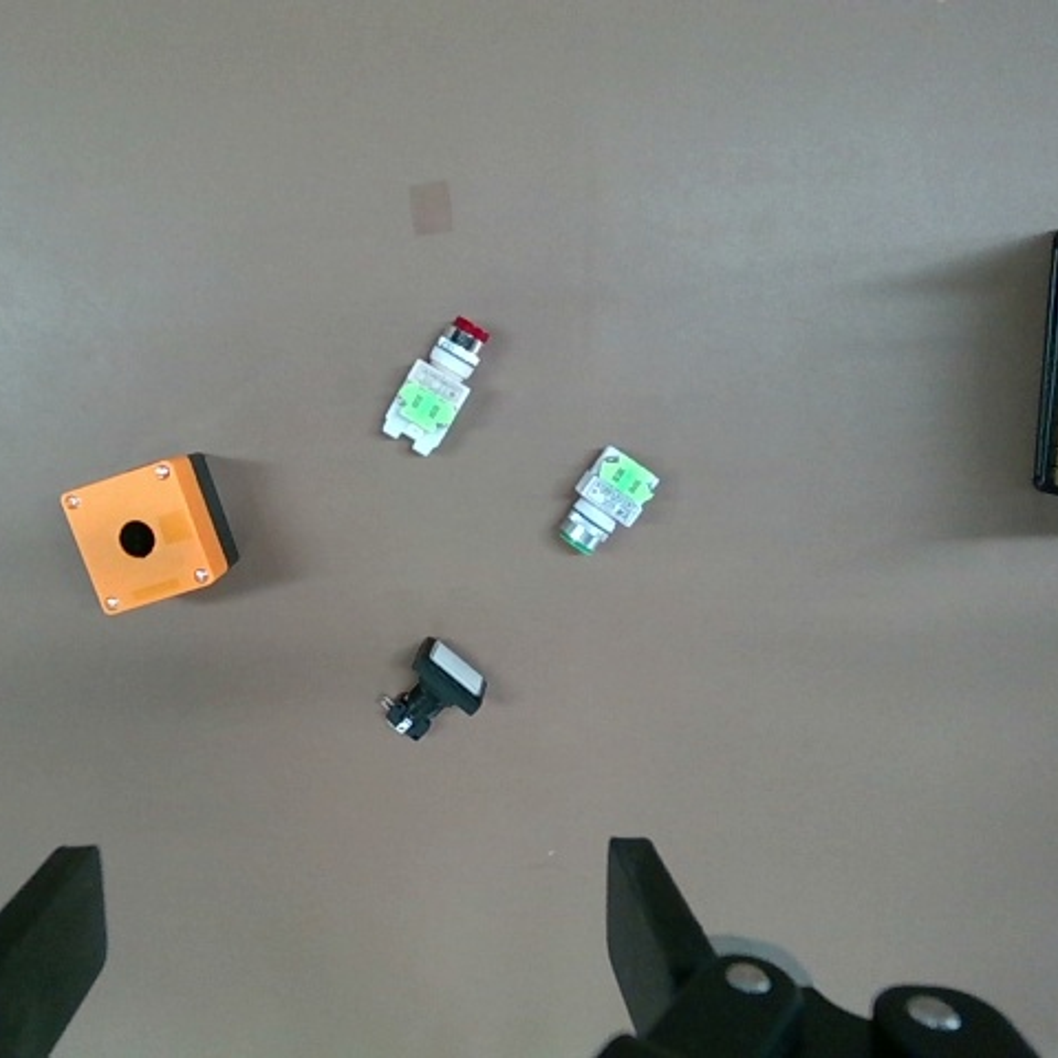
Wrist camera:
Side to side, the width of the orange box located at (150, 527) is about 8.7 cm.
